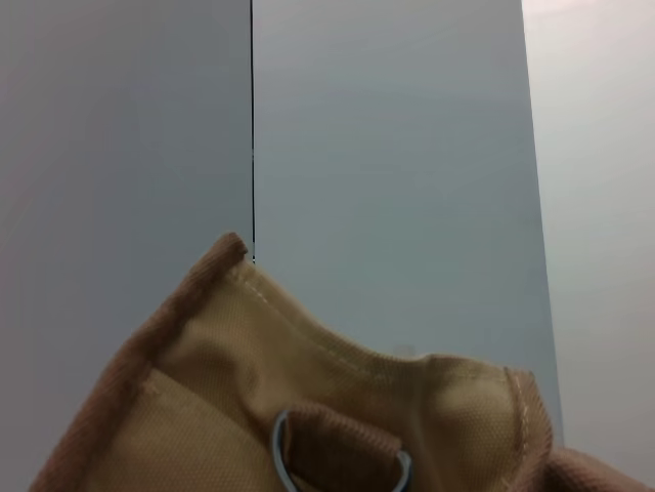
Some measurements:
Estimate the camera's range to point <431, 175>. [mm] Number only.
895

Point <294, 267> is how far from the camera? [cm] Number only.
83.1

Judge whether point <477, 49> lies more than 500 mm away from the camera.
Yes.

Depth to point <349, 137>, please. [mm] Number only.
878

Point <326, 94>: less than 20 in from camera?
No.

